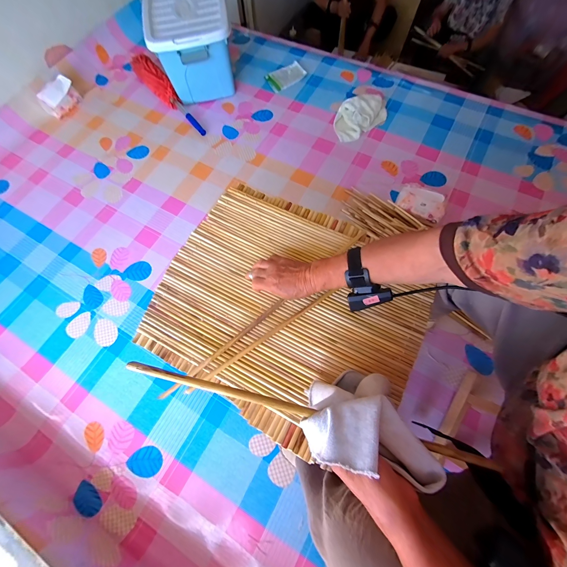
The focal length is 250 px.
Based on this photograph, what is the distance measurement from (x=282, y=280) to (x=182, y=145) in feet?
2.785

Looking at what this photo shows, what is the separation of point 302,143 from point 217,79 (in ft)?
1.391

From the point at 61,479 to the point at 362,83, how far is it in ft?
5.400

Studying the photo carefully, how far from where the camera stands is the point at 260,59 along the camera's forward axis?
1.101 metres

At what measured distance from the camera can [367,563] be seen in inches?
9.54

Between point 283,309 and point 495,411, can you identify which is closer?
point 283,309

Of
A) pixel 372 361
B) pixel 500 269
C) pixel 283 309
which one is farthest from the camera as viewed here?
pixel 283 309

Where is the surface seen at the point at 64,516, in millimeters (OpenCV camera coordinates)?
(-488, 520, 557)

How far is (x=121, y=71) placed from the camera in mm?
1097

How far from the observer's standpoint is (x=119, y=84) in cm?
110.4

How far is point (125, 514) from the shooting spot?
2.046 ft

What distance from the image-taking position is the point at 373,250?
36.1 cm

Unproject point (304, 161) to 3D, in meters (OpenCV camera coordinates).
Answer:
(0.078, -0.461, 0.944)

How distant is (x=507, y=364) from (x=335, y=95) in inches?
42.94

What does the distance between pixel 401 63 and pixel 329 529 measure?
2.377 metres

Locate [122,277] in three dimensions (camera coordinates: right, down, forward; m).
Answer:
(-0.519, -0.020, 0.806)

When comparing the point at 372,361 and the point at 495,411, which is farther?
the point at 495,411

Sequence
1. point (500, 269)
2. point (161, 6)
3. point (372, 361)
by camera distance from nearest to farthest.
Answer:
point (500, 269) < point (372, 361) < point (161, 6)

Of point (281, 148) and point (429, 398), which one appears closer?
point (429, 398)

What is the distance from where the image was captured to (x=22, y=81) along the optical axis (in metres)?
0.948

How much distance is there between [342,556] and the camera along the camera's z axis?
0.253m

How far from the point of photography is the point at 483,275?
261mm

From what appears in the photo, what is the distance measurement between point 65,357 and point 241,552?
68.5 cm
